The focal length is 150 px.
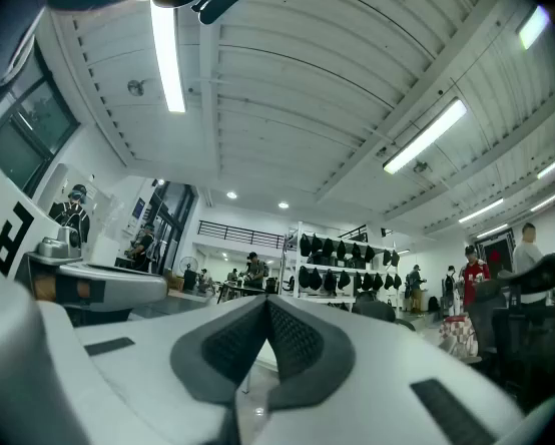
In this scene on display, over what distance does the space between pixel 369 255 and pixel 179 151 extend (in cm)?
347.9

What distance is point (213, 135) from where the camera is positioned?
5.321 ft

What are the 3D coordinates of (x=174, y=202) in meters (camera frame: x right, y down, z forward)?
(-3.907, -0.735, 5.022)

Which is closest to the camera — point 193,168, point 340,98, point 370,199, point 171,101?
point 171,101

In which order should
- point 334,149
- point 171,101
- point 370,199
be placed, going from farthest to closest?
1. point 370,199
2. point 334,149
3. point 171,101

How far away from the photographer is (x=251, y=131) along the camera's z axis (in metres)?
1.778

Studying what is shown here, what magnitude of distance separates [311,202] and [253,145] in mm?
1563

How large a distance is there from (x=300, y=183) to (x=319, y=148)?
89.0cm

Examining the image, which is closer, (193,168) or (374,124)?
(374,124)

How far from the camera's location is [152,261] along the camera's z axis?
2.498 meters

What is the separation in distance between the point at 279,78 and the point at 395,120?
1300 mm

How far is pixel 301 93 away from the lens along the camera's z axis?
1.272 metres

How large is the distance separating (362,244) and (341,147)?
144.6 centimetres

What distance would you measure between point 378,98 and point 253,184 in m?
2.228

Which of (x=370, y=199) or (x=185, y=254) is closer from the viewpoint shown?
(x=370, y=199)

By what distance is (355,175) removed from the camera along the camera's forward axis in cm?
233.9

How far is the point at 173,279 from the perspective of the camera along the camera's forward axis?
4692 mm

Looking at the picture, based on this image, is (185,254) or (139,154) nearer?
(139,154)

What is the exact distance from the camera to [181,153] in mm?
2147

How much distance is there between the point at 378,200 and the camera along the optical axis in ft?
9.580

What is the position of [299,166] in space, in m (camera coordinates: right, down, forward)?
(0.353, -0.892, 2.341)

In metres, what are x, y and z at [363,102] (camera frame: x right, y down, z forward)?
(0.935, -1.263, 1.249)

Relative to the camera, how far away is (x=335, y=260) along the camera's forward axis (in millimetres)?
2185
